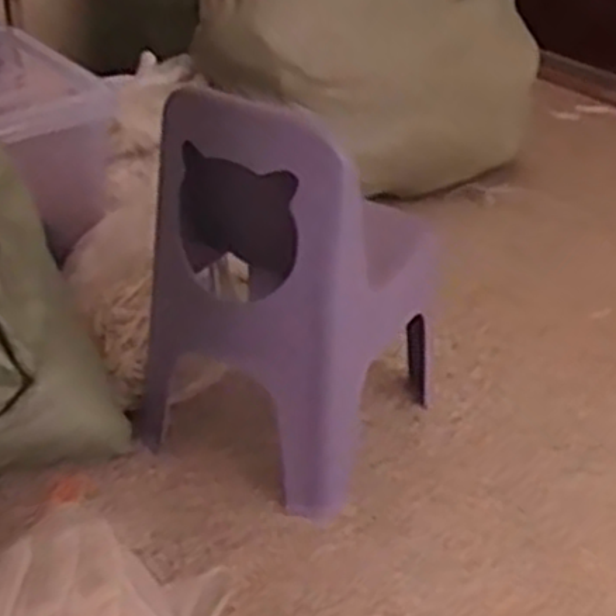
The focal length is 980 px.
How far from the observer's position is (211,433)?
4.993 feet

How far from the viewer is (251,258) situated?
1.585 metres

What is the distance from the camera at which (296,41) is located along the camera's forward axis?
1845mm

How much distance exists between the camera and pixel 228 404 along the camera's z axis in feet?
5.039

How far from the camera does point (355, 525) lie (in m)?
1.392

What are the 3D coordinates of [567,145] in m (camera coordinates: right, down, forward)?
(0.646, -0.399, 2.430)

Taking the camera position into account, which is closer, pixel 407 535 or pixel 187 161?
pixel 187 161

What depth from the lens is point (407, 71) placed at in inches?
79.04

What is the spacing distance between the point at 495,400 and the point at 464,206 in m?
0.669

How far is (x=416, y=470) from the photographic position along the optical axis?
4.899 ft

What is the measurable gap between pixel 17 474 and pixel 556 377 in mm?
912

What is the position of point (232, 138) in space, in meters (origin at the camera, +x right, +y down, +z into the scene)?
(-0.087, -0.199, 1.188)

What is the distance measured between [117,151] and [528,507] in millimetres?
999

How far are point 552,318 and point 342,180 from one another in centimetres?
82.4

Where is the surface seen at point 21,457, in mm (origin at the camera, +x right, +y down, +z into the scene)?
(-400, 213, 1391)

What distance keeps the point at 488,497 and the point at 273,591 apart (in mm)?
370

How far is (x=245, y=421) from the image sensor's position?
152.4 centimetres

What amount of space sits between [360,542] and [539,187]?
1208mm

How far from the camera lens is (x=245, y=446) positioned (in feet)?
4.929
